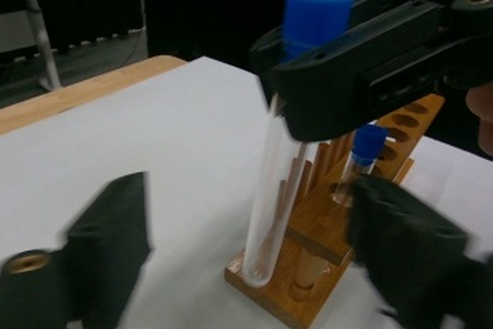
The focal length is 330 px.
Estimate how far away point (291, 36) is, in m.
0.088
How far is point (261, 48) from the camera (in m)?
0.096
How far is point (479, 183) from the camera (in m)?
0.356
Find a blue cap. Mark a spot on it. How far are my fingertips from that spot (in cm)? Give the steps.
Where the fingertips would meet: pixel (246, 207), depth ≈ 11.4 cm
Blue cap: pixel (370, 134), depth ≈ 17.5 cm
Ahead = object depth - fingertip depth = 17.5 - 11.4 = 6.1 cm
Right of the fingertips ≈ 7.1 cm
Down from the fingertips ≈ -3.4 cm
Total distance = √(ahead² + right² + down²) = √(6.1² + 7.1² + (-3.4)²) = 10.0 cm
